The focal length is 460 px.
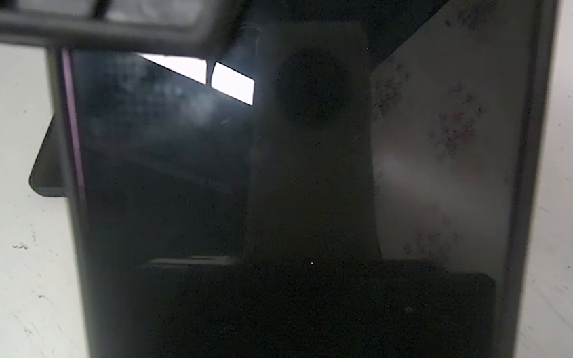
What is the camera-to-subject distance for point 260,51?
0.07 metres

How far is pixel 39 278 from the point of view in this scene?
298mm

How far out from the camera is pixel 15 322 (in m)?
0.28

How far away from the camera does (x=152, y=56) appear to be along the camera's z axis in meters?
0.07

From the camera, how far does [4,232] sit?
0.32m

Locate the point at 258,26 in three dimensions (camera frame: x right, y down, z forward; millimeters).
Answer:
(-4, -20, 68)

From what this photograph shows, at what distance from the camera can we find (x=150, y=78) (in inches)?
2.74

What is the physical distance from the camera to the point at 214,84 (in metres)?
0.07

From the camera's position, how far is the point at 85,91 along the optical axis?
71 millimetres

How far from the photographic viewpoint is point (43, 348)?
27.1cm
